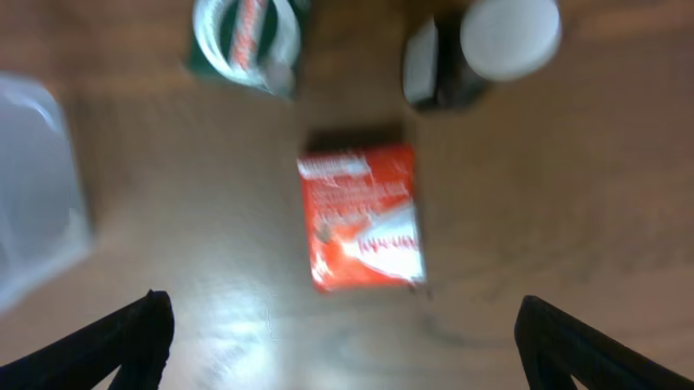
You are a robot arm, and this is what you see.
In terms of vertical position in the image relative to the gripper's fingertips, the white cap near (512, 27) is further up.
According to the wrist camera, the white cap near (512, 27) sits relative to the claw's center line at 2.9 in up.
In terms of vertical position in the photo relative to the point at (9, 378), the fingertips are further up.
